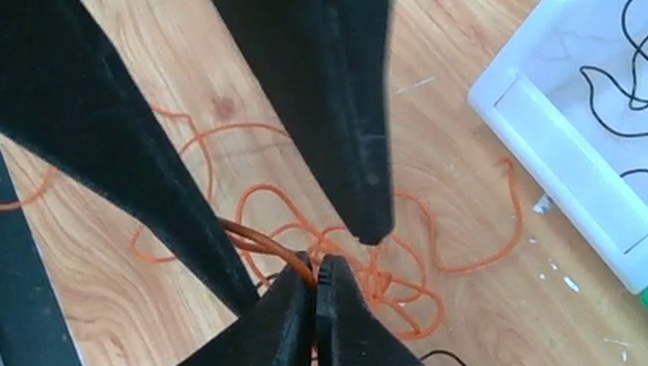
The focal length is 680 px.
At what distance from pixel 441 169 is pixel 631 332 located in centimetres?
11.6

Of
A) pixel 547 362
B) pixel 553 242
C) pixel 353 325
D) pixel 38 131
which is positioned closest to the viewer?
pixel 38 131

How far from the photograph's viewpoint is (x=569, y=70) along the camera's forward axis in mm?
336

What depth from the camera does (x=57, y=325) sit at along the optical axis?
32.4 centimetres

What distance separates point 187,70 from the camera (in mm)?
385

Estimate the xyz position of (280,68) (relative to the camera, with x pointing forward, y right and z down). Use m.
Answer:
(0.120, -0.007, -0.020)

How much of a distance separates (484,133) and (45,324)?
0.773ft

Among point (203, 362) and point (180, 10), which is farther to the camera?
point (180, 10)

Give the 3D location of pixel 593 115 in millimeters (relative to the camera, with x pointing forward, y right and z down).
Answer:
(345, 139, -35)

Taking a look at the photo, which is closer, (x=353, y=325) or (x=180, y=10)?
(x=353, y=325)

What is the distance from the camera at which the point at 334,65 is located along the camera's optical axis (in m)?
0.10

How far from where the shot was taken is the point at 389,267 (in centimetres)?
32.0

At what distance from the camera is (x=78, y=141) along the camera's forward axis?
8.4 cm

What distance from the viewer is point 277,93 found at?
128mm

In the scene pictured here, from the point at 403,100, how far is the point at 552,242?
0.11m

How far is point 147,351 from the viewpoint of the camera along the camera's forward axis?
311mm

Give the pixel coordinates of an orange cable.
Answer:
[261,235]

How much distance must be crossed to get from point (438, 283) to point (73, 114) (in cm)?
25.4
